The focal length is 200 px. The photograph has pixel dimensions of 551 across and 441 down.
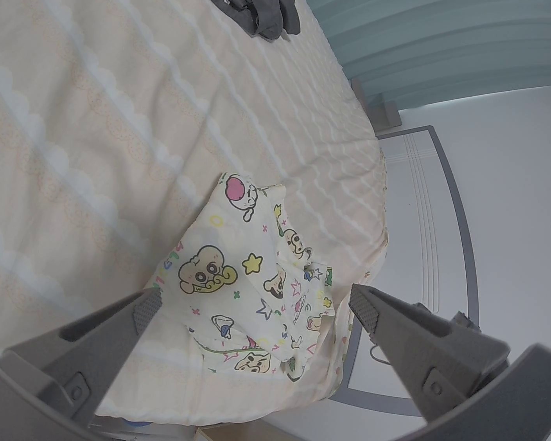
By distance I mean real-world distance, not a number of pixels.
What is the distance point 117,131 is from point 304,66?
55.7 cm

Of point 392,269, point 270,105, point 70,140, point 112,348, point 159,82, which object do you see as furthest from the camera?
point 392,269

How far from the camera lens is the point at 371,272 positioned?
2.396 ft

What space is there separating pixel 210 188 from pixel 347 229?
0.407 m

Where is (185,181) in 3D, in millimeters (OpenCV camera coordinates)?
(-91, -38, 192)

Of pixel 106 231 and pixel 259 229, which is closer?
pixel 106 231

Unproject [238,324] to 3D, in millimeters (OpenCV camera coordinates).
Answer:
(-35, 104, 191)

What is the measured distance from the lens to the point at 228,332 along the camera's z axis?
191mm

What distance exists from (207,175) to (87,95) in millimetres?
144

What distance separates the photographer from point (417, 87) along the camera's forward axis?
1.157 m

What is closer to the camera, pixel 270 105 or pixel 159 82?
pixel 159 82

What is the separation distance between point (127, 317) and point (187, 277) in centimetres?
10.1

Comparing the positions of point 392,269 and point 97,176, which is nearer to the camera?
point 97,176

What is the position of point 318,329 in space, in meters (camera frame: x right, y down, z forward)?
(0.080, 0.201, 0.356)

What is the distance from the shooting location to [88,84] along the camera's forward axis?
10.2 centimetres

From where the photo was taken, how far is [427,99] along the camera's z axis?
1.182m

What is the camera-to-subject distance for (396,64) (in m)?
1.063

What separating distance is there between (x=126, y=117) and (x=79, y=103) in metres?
0.044

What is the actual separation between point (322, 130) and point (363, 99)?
117.9 centimetres

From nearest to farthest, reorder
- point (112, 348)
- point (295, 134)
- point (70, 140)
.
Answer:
point (112, 348)
point (70, 140)
point (295, 134)

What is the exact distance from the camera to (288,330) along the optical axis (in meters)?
0.236

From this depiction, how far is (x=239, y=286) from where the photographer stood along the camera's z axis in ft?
0.603

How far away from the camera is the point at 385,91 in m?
1.295
